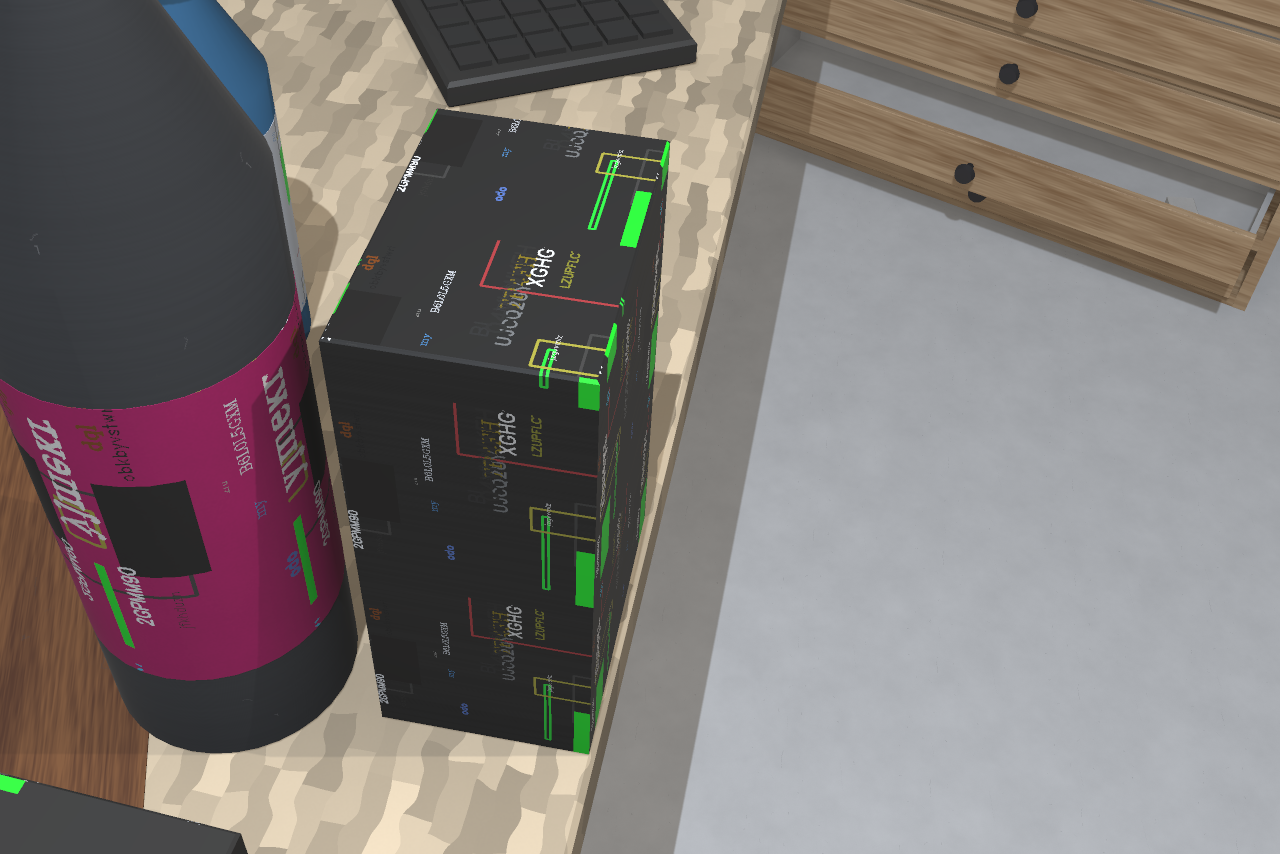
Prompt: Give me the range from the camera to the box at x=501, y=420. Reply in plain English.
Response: Depth: 13.0 in.

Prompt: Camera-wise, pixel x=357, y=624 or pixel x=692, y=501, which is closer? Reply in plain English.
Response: I'd say pixel x=357, y=624.

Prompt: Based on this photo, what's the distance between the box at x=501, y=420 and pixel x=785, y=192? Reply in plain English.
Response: My estimate is 71.4 in.

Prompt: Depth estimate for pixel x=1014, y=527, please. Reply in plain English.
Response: 65.0 in.

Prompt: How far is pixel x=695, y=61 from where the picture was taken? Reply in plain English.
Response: Maybe 27.8 in.

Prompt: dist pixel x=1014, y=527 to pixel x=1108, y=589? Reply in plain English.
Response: Around 5.0 in, point to point.

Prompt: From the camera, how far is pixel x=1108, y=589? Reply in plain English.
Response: It's roughly 62.7 in from the lens.

